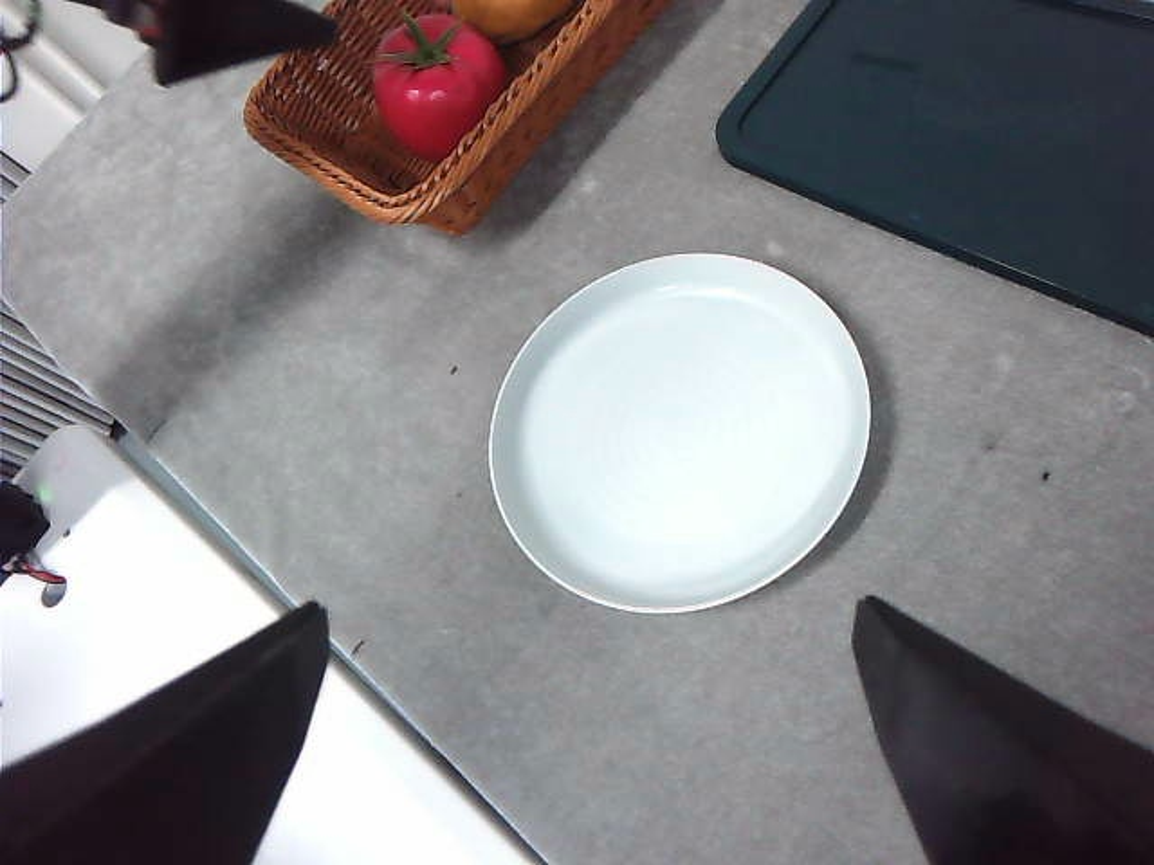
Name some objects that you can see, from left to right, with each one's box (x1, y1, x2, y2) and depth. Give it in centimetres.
1. brown wicker basket: [243, 0, 669, 234]; 54.2 cm
2. red tomato: [373, 14, 507, 160]; 46.2 cm
3. white plate: [489, 254, 869, 613]; 39.7 cm
4. dark green tray: [718, 0, 1154, 335]; 39.7 cm

